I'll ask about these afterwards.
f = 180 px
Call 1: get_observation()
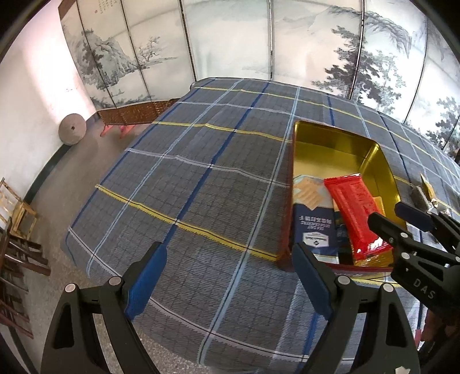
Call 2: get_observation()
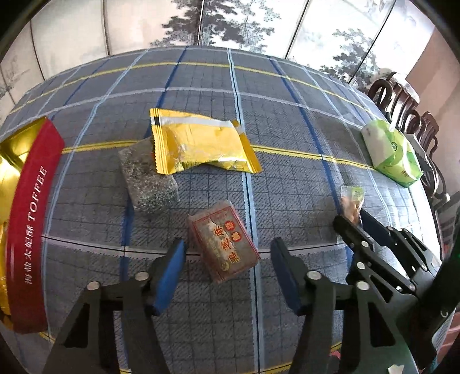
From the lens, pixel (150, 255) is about 0.12 meters away.
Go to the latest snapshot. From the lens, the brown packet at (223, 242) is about 0.11 meters away.
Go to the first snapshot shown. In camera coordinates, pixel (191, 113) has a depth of 0.41 meters.
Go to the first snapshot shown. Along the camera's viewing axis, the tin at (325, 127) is 0.26 meters out.
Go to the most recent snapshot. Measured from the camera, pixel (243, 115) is 0.21 meters away.
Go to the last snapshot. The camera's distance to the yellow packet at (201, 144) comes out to 0.14 meters.
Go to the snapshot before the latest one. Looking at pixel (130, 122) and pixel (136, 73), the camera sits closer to pixel (136, 73).
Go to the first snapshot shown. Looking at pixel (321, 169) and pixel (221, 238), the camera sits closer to pixel (221, 238).
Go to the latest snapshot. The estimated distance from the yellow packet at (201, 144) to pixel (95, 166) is 0.12 meters.
